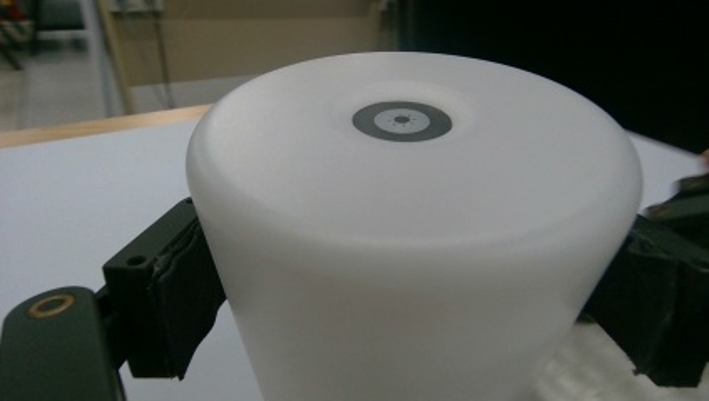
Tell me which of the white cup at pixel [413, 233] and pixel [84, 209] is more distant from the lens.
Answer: Pixel [84, 209].
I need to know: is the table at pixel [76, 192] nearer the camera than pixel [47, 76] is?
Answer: Yes.
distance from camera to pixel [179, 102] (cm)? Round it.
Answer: 151 centimeters.
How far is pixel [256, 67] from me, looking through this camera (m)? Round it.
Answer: 1.60 meters.
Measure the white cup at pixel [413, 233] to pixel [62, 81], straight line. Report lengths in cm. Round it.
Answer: 303 centimeters.
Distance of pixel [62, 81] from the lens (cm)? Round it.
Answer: 230 centimeters.
